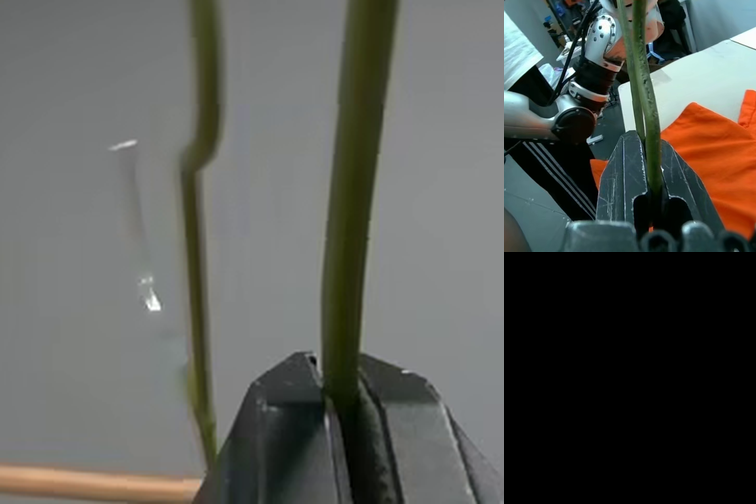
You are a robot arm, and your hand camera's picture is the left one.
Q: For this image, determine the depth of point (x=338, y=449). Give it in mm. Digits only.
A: 72
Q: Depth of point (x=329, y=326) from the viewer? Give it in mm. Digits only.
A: 83
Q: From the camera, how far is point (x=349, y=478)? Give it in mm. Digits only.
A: 74
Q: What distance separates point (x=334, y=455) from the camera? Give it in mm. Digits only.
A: 72
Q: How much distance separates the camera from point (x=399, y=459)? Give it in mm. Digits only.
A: 71
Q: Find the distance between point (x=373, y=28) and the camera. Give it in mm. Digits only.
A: 67
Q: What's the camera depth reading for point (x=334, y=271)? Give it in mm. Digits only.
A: 81
